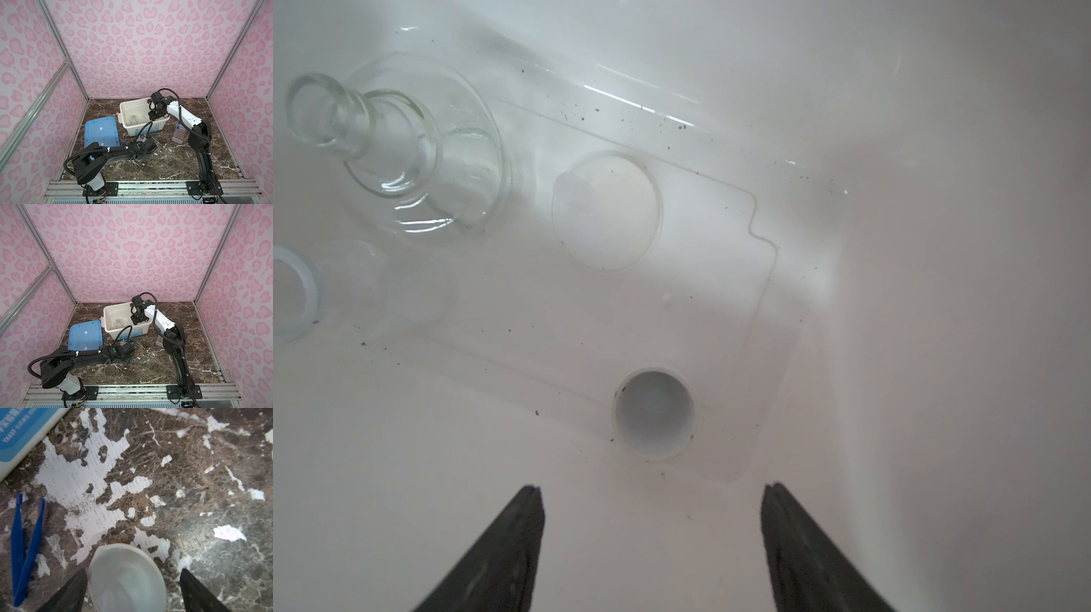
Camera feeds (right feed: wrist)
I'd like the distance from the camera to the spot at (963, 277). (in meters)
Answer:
Depth: 0.212 m.
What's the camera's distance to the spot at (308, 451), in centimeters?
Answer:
Approximately 20.4 cm.
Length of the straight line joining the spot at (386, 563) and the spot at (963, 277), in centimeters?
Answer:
Approximately 39.4 cm.
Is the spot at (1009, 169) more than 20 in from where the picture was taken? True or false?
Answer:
false
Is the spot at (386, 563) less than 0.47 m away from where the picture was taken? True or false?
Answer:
true
